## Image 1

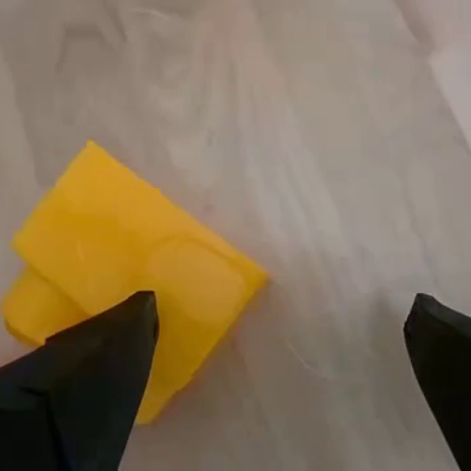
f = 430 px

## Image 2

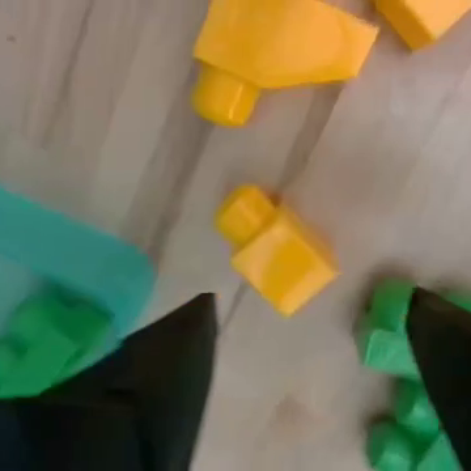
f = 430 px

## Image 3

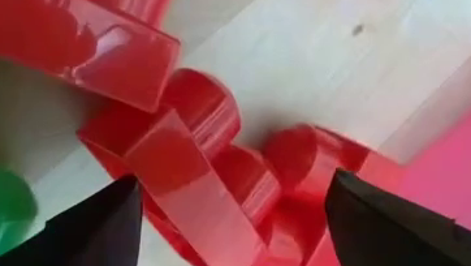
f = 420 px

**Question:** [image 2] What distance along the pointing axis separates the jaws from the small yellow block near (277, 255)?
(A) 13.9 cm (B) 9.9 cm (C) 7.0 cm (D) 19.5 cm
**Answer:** C

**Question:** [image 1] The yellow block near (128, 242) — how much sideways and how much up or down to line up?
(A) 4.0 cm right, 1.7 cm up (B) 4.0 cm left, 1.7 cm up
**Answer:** B

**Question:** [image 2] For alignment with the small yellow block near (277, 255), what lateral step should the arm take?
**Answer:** 0.9 cm left

